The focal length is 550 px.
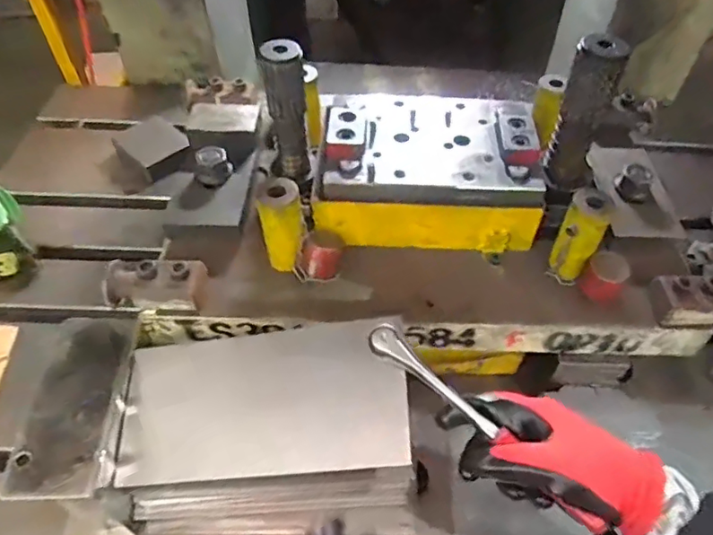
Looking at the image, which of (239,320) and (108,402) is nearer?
(108,402)

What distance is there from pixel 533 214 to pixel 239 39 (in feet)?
2.847

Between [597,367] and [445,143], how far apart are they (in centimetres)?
29.6

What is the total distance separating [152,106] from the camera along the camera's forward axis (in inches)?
39.59

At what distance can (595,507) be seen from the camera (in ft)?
1.164

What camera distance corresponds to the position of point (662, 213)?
61.6cm

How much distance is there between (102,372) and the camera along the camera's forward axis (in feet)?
1.665

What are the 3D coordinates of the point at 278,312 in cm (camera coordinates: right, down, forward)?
(-7.8, 4.6, 56.1)

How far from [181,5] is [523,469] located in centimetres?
89.5

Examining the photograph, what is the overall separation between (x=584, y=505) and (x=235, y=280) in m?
0.385

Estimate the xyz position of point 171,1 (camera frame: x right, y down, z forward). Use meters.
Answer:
(-0.302, -0.437, 0.926)

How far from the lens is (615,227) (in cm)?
58.6

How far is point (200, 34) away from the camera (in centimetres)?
96.4

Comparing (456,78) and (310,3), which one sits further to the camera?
(310,3)

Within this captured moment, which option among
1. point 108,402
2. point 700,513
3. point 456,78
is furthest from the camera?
point 456,78

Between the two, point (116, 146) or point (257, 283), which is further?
point (116, 146)

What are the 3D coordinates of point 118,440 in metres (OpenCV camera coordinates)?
(-0.209, 0.152, 0.500)

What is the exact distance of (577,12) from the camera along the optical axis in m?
1.037

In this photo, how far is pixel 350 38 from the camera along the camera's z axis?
7.422 ft

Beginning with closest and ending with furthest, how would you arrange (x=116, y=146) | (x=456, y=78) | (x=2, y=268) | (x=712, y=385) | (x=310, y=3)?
(x=712, y=385) < (x=2, y=268) < (x=116, y=146) < (x=456, y=78) < (x=310, y=3)

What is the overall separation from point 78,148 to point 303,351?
1.798 ft

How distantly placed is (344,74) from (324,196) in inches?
40.71

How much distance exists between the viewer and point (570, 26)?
1068mm
